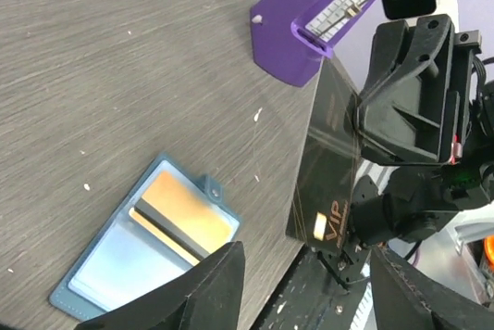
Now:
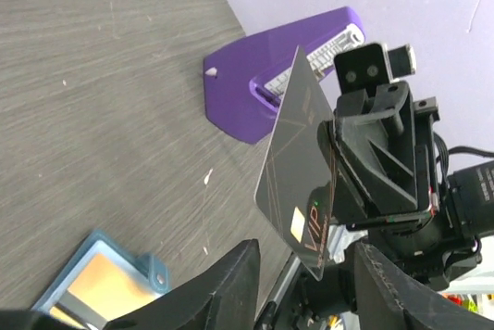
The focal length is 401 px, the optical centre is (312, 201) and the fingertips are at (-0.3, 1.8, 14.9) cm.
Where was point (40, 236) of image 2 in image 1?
[118, 156]
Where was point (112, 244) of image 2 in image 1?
[175, 165]
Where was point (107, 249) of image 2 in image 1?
[171, 169]
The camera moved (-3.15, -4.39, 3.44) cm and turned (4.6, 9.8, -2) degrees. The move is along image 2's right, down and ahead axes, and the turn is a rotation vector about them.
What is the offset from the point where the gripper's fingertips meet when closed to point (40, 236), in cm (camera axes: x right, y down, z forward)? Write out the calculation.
Same point in image 1: (118, 156)
Lens distortion: small
With the camera's turn undone = (118, 156) rotated by (-4.6, -9.8, 2) degrees = (28, 177)
Shift in y = 177 − 236 = -59 px
Pixels from centre = 177 − 201 = -24 px
Depth = (focal length × move down − pixels from centre × move ahead) / shift = (401 × (-4.39) − (-24) × 3.44) / (-59) = (-1760.39 − (-82.56)) / (-59) = -1677.83 / (-59) = 28.4 cm
Right of the camera ≈ -19.5 cm
Down from the camera ≈ 2.5 cm
Offset = (right, down, depth) − fingertips = (-19.5, 2.5, 28.4) − (-0.3, 1.8, 14.9) = (-19.2, 0.7, 13.5) cm
Would closing now pinch that exact spot? no
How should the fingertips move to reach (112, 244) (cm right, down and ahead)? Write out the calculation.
Same point in image 1: (175, 165)
Lens distortion: small
With the camera's turn undone = (175, 165) rotated by (-4.6, -9.8, 2) degrees = (95, 189)
Shift in y = 189 − 244 = -55 px
Pixels from centre = 189 − 201 = -12 px
Depth = (focal length × move down − pixels from centre × move ahead) / shift = (401 × (-4.39) − (-12) × 3.44) / (-55) = (-1760.39 − (-41.28)) / (-55) = -1719.11 / (-55) = 31.3 cm
Right of the camera ≈ -15.8 cm
Down from the camera ≈ 3.4 cm
Offset = (right, down, depth) − fingertips = (-15.8, 3.4, 31.3) − (-0.3, 1.8, 14.9) = (-15.5, 1.6, 16.4) cm
Would closing now pinch that exact spot? no
